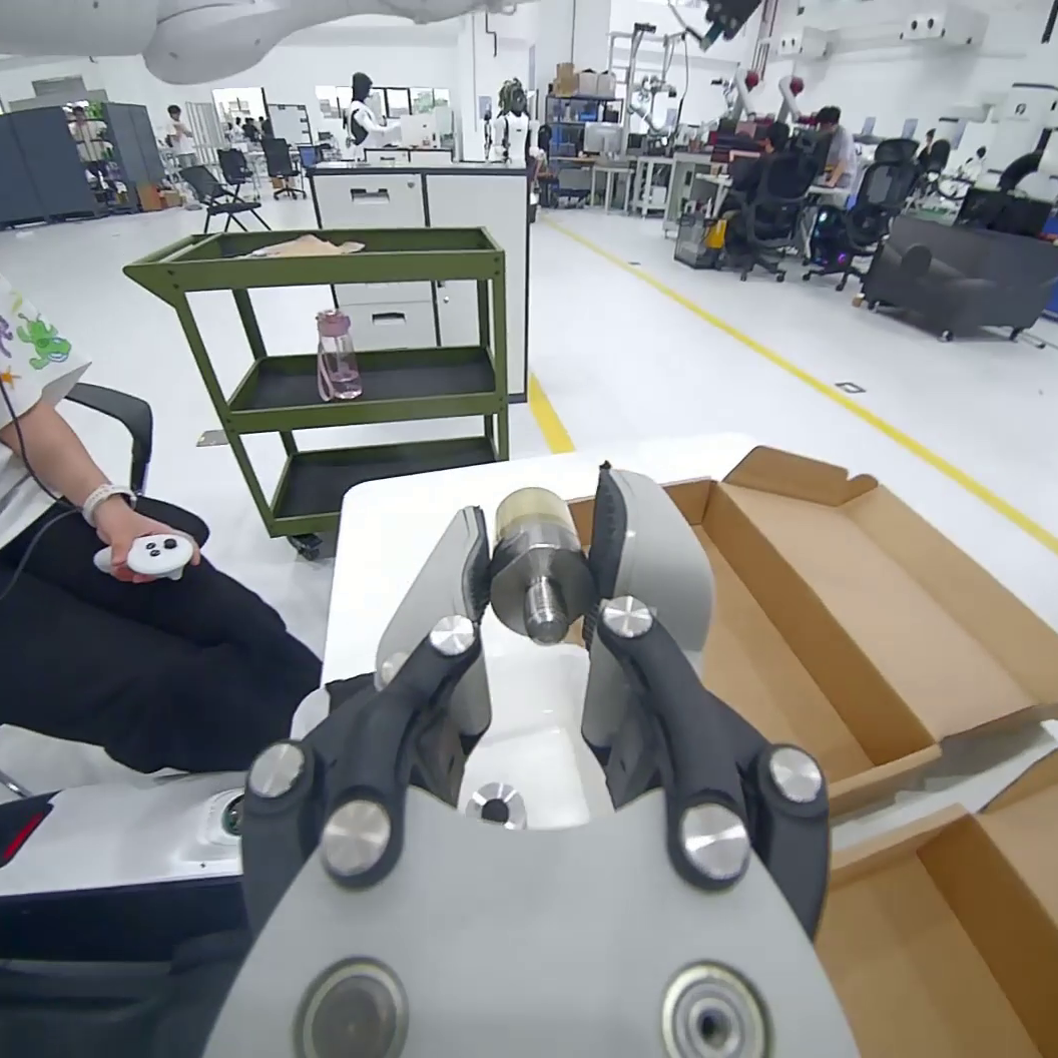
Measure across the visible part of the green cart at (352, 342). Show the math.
Real span ≈ 70.8 cm
Edges: (216, 413), (503, 265)
Span in pixels = √((503 - 216)² + (413 - 265)²) = 323 px
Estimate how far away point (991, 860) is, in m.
0.25
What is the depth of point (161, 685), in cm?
53.9
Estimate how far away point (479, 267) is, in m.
0.95
